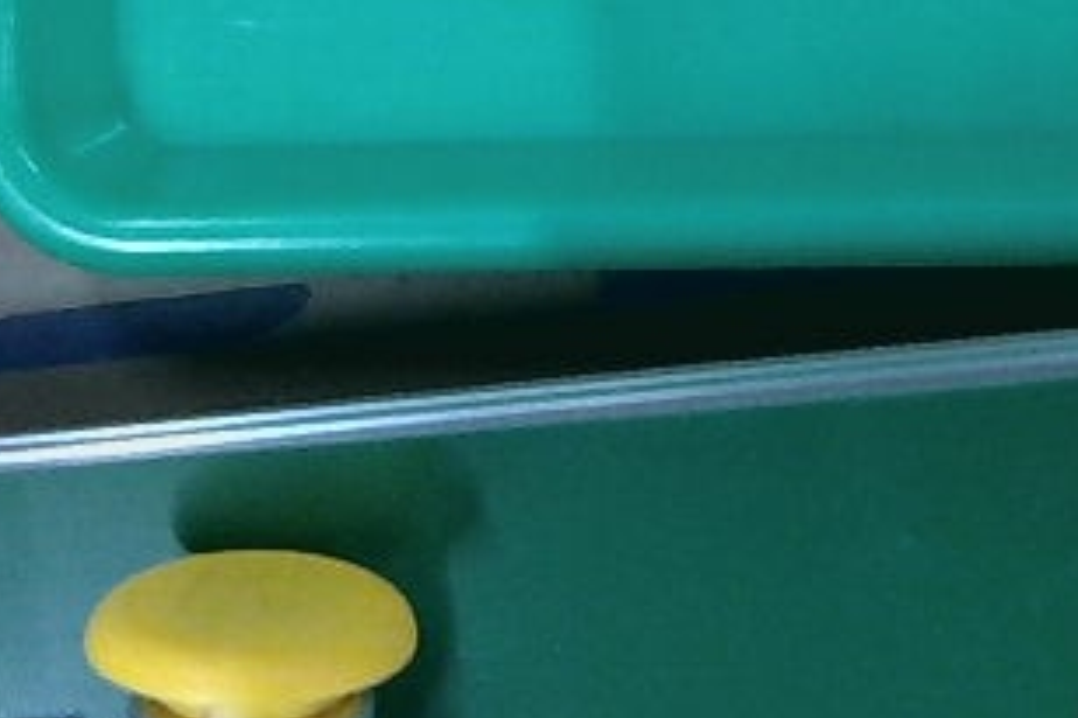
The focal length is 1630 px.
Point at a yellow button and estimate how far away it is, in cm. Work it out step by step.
Pixel: (243, 639)
Opposite edges: (85, 639), (414, 639)
Span in pixels = 414 − 85 = 329 px
Physical span ≈ 4.2 cm
Distance = focal length × physical span ÷ span in pixels = 1630 × 4.2 ÷ 329 = 20.8 cm
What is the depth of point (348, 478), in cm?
21.5
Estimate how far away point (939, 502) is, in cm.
20.8
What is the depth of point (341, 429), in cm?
21.5
